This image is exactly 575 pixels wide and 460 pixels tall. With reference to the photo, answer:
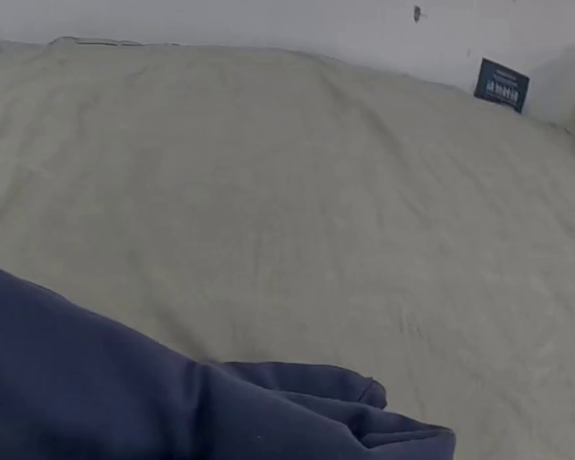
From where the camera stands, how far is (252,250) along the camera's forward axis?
0.20 m

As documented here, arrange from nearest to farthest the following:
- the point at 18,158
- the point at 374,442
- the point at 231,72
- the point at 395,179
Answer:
the point at 374,442
the point at 18,158
the point at 395,179
the point at 231,72

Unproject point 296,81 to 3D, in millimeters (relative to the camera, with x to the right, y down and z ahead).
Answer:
(21, -221, 552)

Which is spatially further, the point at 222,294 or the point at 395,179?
the point at 395,179

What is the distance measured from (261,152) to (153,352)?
0.22 metres

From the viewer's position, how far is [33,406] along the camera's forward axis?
79 mm

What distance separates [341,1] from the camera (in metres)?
0.93

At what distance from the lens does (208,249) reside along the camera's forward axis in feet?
0.63

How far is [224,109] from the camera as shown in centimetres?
38.0

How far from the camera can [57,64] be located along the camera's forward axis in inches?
22.30

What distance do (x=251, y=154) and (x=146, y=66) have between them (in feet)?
1.23

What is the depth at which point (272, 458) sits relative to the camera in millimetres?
90

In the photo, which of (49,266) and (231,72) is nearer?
(49,266)

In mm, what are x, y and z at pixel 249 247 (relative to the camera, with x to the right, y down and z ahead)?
(-20, 9, 199)

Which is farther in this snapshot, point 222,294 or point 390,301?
point 390,301

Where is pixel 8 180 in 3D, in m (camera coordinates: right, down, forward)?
(-0.189, -0.043, 0.216)

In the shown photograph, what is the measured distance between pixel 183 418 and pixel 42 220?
156mm

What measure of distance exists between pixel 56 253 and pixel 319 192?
17.1 cm

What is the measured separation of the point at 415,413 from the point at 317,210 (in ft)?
0.45

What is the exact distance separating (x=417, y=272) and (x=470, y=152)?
284 millimetres

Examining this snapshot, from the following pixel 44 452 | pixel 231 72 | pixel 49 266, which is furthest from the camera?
pixel 231 72

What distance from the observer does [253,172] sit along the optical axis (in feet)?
0.88

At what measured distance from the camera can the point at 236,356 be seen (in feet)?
0.47
